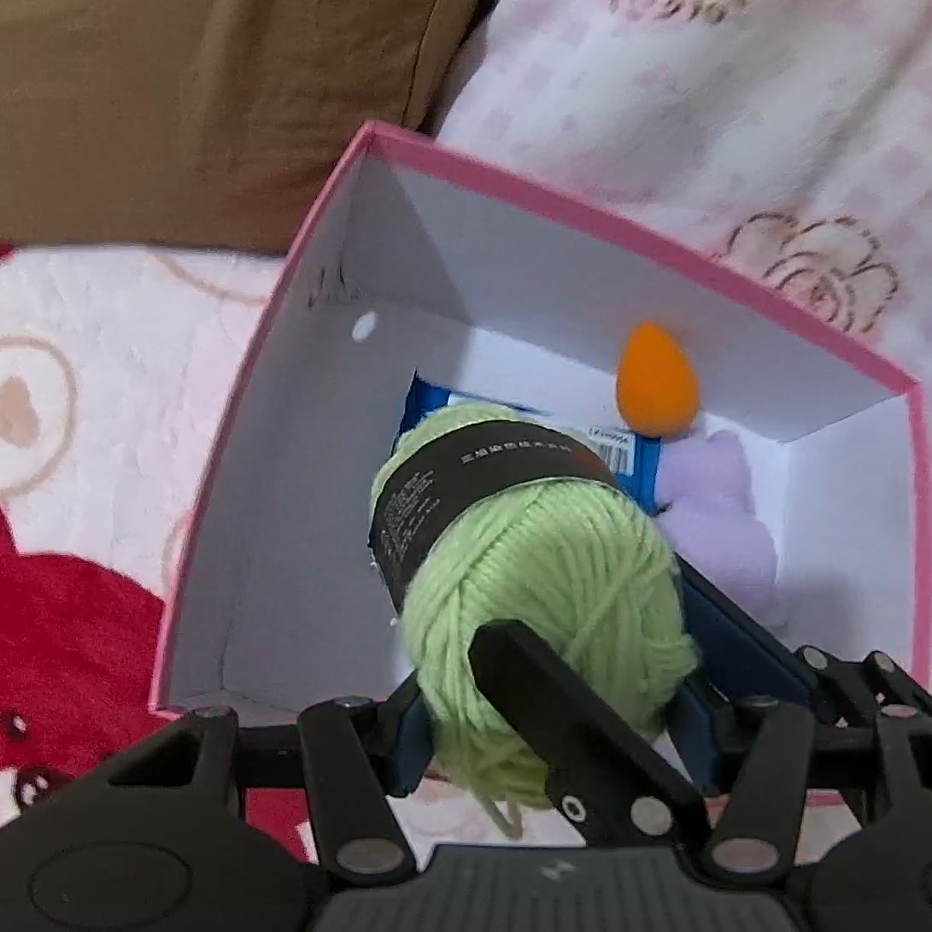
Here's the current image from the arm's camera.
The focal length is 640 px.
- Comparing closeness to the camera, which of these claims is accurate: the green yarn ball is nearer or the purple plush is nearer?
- the green yarn ball is nearer
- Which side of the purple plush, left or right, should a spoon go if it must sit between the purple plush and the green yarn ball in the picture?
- left
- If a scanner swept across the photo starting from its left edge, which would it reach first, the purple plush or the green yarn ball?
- the green yarn ball
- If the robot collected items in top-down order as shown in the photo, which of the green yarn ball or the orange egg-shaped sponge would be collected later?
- the green yarn ball
